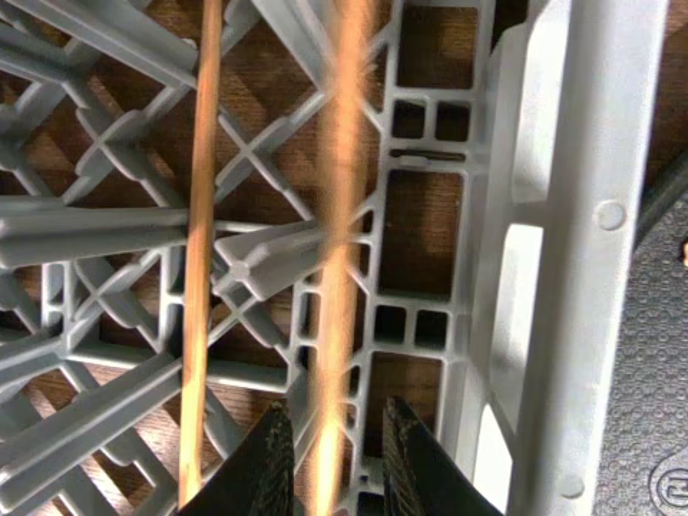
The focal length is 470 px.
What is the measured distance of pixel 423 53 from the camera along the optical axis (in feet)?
0.507

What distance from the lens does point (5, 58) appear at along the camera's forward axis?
0.145m

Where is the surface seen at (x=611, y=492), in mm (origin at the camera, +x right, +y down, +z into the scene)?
(93, 81, 160)

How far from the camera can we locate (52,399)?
196 millimetres

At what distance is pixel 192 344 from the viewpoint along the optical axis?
157 mm

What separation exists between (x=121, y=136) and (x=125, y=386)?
8.4cm

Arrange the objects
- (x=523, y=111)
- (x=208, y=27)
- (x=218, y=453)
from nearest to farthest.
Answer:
1. (x=523, y=111)
2. (x=208, y=27)
3. (x=218, y=453)

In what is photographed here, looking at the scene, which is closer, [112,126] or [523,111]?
[523,111]

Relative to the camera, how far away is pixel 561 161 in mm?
64

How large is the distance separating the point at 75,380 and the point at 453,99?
0.171 m

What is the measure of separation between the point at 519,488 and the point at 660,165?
130 mm

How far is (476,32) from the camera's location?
0.144m

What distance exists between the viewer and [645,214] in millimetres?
148

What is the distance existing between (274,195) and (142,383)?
75 mm

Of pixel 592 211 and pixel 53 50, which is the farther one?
pixel 53 50

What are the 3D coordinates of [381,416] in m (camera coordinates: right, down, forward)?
(0.014, 0.057, 0.168)

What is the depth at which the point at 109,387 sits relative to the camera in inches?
5.36
